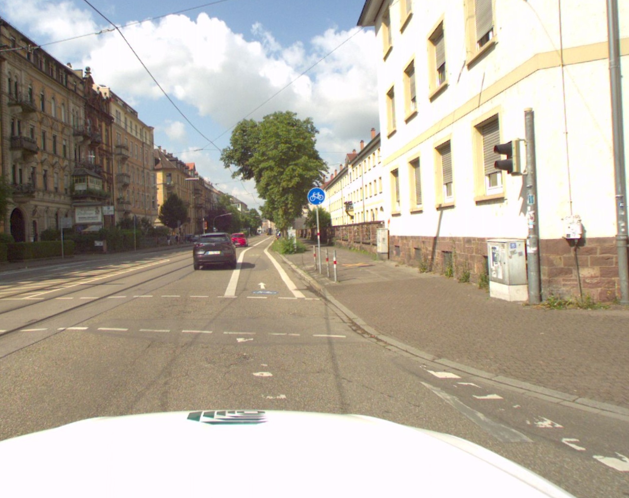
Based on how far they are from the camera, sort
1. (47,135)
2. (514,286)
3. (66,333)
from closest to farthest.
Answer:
(66,333) → (514,286) → (47,135)

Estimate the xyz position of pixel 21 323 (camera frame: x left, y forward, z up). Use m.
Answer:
(5.28, 7.77, -1.34)

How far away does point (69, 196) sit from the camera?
149 ft

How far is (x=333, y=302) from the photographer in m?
10.8

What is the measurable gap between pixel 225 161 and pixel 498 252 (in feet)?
126

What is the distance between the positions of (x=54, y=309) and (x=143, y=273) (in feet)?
28.9

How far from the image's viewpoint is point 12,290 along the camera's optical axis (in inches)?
526

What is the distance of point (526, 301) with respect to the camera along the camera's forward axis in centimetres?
892

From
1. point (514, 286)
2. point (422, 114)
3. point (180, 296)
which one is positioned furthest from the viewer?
point (422, 114)

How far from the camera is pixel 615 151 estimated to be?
328 inches

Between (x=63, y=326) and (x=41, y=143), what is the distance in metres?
40.1

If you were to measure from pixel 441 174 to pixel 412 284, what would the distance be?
3684mm

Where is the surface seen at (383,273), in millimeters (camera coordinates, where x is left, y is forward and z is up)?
(-1857, 14752, -699)

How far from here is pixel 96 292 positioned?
39.6ft

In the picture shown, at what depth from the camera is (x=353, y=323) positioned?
27.9 ft

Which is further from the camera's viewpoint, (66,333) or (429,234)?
(429,234)

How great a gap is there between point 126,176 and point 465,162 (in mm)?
57440

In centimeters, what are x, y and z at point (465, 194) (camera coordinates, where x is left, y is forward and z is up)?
(-338, 1213, 128)

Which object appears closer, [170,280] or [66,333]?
[66,333]

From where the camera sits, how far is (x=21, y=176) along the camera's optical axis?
36257 millimetres

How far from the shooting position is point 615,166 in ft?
27.6

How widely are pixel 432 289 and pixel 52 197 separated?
4198 cm

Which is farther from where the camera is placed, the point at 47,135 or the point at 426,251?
the point at 47,135
